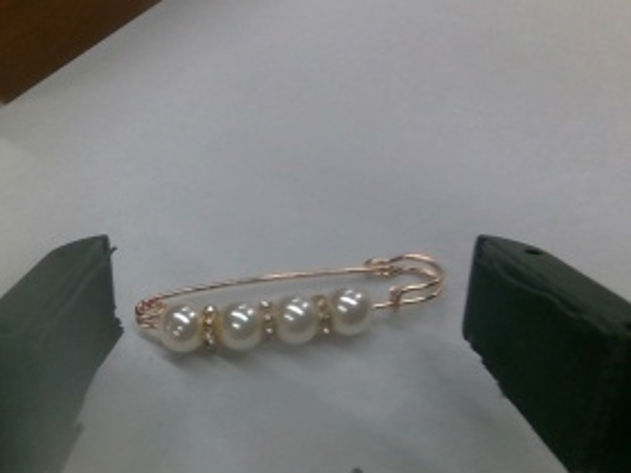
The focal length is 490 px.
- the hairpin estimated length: 76 mm.
